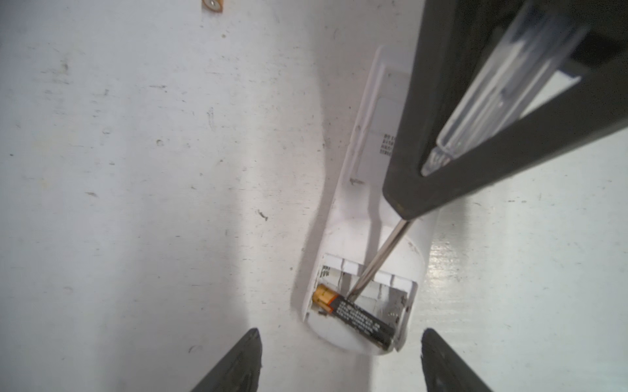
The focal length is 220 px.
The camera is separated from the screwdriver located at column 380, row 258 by 10.1 cm.
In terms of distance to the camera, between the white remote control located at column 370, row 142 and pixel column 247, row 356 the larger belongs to the white remote control located at column 370, row 142.
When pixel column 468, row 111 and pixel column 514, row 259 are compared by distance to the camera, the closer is pixel column 468, row 111.
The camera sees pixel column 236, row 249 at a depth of 12.3 cm.
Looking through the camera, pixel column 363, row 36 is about 12.3 cm away.
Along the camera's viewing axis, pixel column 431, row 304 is 12.5 cm out.
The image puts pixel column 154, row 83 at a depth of 12.3 cm.
